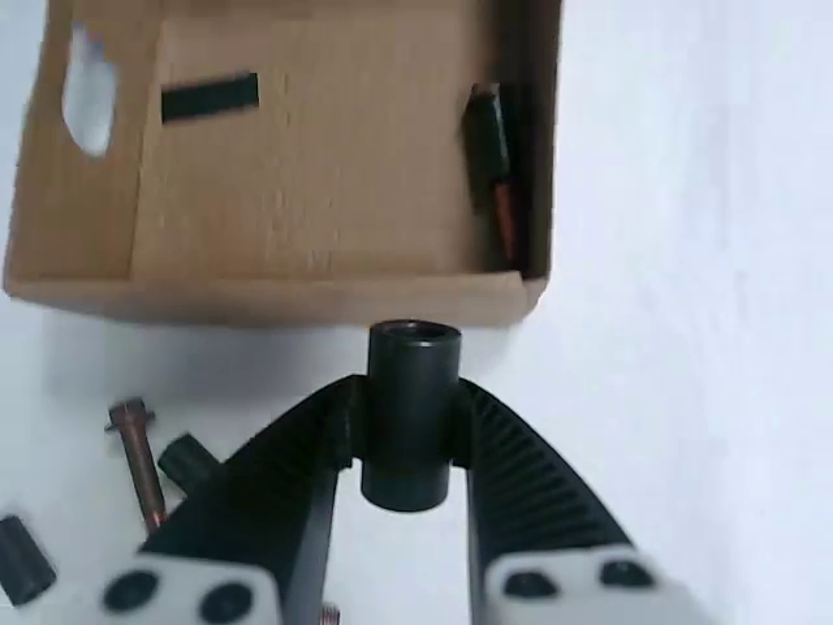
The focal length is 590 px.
The physical width of the black sleeve at (410, 392) comes out to 2.1 centimetres.
The camera sees the black sleeve at (410, 392) at a depth of 12.6 centimetres.
Measured along its longest side, the black sleeve at (410, 392) is about 4.3 centimetres.
